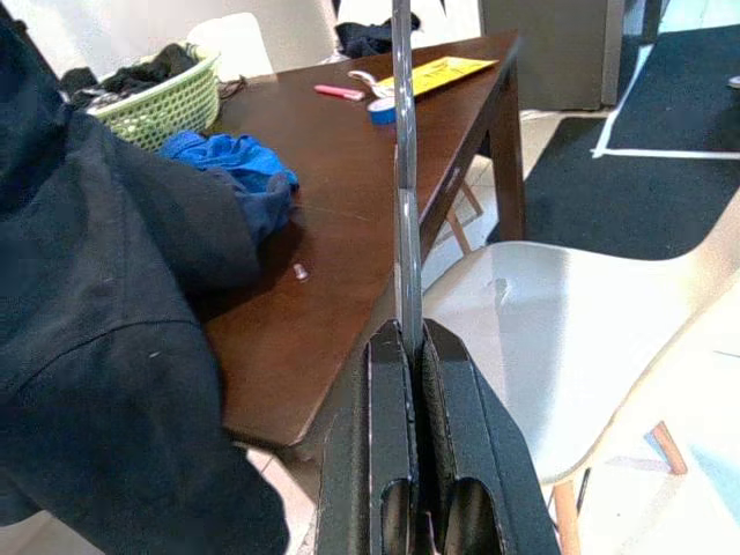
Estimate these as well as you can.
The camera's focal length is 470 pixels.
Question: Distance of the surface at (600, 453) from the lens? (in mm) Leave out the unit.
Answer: 400

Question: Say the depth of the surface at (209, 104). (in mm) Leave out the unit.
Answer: 742

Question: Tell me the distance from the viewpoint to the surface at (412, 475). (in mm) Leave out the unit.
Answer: 66

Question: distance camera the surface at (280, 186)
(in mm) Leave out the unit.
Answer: 417

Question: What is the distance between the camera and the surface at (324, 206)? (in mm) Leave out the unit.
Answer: 449

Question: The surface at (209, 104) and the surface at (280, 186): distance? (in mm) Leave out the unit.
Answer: 409

